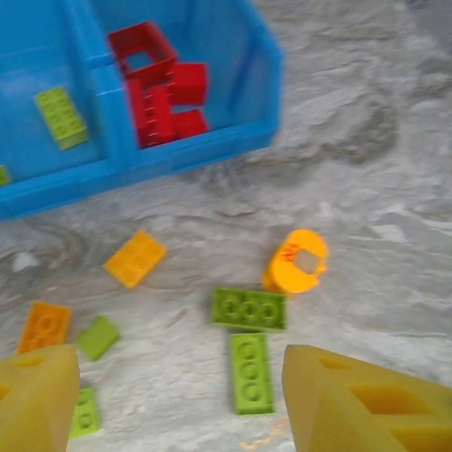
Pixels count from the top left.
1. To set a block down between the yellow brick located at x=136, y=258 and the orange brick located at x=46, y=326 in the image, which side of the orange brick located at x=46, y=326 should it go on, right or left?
Right
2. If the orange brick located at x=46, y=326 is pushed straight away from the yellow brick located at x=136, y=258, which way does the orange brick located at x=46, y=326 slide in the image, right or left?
Left
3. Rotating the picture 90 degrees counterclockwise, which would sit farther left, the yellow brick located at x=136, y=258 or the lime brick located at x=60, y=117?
The lime brick
